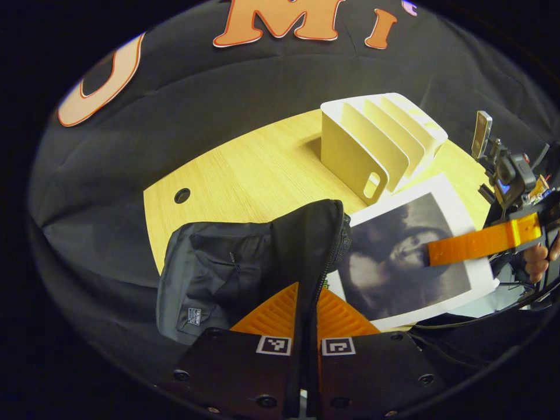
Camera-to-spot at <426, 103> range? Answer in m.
0.500

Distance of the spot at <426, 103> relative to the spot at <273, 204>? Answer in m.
0.840

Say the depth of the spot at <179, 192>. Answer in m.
0.461

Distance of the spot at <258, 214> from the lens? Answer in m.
0.407

